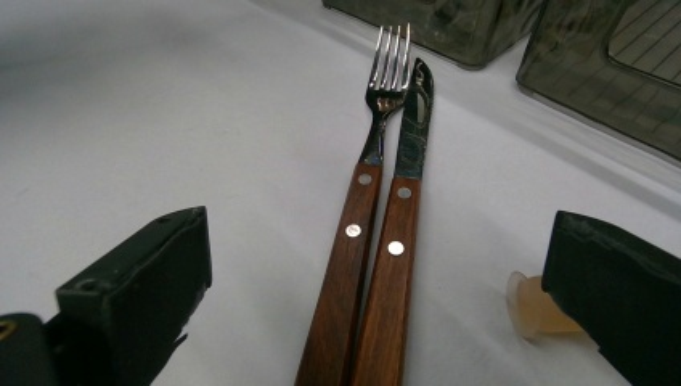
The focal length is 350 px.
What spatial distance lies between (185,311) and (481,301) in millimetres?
100

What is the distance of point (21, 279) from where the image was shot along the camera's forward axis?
0.15m

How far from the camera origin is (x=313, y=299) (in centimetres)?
13.2

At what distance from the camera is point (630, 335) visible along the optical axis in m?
0.07

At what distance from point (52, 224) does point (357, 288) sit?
153 mm

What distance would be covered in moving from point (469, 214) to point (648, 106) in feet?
0.30

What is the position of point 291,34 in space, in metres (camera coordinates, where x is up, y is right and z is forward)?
(0.116, -0.036, 0.256)

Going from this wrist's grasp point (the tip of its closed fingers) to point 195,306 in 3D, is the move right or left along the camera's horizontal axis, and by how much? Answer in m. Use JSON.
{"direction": "left", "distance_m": 0.041}

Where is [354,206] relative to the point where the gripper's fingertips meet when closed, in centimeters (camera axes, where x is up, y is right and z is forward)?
(0.1, -0.3, 3.3)

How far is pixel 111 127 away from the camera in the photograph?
8.22 inches

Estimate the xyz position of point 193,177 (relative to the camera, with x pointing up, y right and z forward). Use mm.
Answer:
(8, -75, 177)

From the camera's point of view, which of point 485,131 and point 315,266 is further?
point 485,131

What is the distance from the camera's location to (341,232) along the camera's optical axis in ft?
0.45

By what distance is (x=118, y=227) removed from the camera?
0.16m

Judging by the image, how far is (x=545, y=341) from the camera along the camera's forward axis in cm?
11.6

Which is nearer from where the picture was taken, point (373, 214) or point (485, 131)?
point (373, 214)

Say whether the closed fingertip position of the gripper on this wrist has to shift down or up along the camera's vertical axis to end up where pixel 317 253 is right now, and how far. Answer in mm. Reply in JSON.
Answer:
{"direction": "down", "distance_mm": 18}

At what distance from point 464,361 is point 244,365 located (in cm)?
7.4

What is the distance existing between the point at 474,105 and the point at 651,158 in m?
0.08

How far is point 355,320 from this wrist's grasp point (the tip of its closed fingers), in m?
0.04

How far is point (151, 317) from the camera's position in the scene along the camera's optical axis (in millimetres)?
62

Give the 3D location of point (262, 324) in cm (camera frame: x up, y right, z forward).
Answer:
(-4.8, -2.9, 12.8)

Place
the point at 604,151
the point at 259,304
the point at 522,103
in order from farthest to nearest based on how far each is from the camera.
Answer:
the point at 522,103 → the point at 604,151 → the point at 259,304

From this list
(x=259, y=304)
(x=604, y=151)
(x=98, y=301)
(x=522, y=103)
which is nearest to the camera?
(x=98, y=301)

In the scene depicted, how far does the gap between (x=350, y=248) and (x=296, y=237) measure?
0.094 ft

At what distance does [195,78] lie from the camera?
233mm

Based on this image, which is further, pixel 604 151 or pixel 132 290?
pixel 604 151
